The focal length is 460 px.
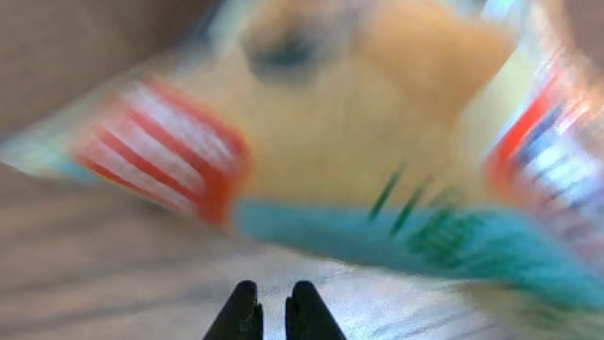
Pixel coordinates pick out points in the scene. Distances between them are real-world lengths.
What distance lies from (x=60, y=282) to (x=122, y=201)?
0.032 meters

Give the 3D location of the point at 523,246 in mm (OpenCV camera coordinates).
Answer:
(63, 22, 137)

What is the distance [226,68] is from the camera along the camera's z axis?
0.427 feet

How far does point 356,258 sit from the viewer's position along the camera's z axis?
136 mm

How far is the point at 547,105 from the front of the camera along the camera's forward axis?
0.137 metres

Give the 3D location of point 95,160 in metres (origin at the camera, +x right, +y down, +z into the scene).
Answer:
(-0.061, -0.003, 0.133)

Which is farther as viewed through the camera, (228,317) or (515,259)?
(515,259)

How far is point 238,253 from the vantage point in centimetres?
13.9

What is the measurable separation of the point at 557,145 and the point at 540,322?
5.1 centimetres

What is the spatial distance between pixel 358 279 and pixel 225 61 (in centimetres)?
7.5

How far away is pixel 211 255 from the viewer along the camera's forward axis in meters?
0.139

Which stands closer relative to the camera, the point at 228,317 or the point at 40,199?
the point at 228,317

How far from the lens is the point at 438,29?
131mm

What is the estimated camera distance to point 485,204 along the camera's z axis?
5.33 inches

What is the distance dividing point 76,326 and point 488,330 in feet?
0.409

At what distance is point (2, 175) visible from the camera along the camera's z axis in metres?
0.134

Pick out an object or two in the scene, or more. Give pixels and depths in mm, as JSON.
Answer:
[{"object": "snack bag", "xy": [383, 133], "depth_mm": 133}]
